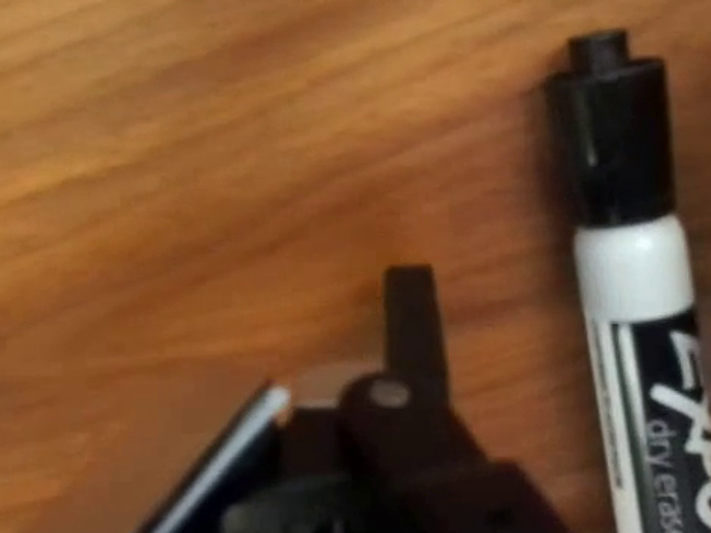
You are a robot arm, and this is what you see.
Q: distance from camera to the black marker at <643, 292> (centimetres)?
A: 15.3 centimetres
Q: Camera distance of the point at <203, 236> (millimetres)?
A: 178 millimetres
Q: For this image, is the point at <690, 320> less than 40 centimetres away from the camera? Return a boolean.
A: true
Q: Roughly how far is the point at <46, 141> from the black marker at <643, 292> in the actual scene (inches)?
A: 3.7 inches
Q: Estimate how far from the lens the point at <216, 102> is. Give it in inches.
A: 6.8 inches
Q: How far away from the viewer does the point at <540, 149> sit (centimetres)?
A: 17.3 centimetres
